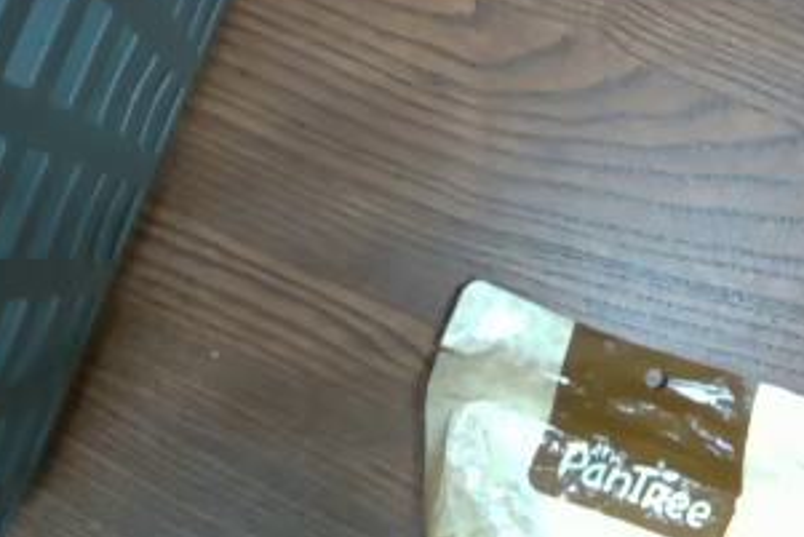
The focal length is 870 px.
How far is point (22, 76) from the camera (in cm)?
18.1
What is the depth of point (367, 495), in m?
0.322
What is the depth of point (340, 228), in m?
0.329
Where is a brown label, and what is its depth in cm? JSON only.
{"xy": [642, 452], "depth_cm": 30.2}
